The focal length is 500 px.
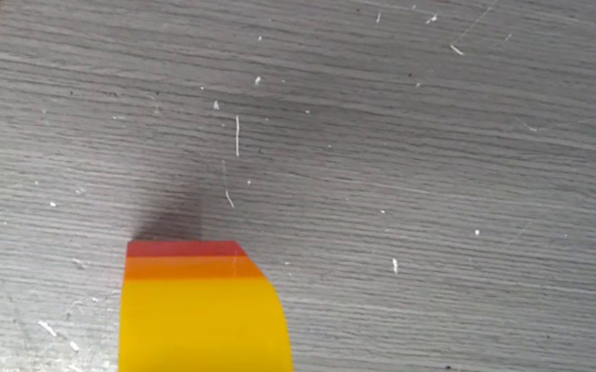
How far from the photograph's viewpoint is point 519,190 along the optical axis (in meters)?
0.254

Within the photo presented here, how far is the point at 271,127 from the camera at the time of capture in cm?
22.1

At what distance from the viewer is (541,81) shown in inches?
9.93

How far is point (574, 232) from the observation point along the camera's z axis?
263 mm

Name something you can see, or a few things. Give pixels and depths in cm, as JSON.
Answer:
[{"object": "yellow dome brick", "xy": [205, 338], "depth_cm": 9.6}]

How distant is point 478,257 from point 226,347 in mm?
182

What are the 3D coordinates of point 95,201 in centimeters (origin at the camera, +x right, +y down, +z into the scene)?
(-8.7, 0.6, 20.4)

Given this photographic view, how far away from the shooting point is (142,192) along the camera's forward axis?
0.208m

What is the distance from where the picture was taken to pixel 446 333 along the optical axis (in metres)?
0.250

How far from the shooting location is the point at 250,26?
21.5 centimetres

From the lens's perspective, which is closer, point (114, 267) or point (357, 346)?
point (114, 267)

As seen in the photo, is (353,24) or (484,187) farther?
(484,187)

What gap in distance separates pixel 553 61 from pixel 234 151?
15.4 centimetres

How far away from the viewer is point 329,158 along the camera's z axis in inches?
9.01

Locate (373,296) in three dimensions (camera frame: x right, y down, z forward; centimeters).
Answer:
(3.1, 4.6, 24.0)

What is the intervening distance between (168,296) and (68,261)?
0.124 m

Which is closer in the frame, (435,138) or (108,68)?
(108,68)

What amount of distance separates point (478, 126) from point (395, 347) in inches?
4.00
